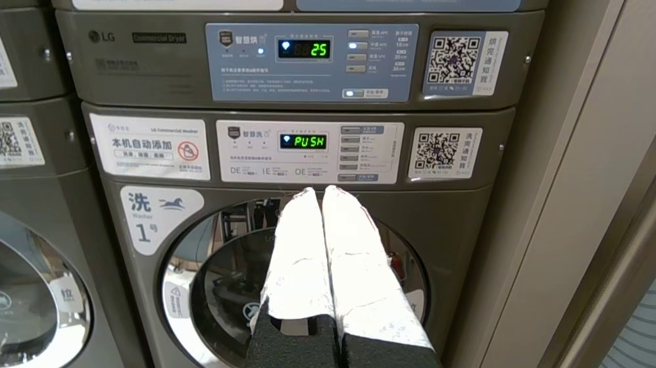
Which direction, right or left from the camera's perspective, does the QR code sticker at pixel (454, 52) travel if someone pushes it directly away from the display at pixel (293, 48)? right
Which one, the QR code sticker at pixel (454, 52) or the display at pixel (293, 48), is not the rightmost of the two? the display
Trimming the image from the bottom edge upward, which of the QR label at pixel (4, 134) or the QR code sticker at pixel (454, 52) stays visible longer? the QR code sticker
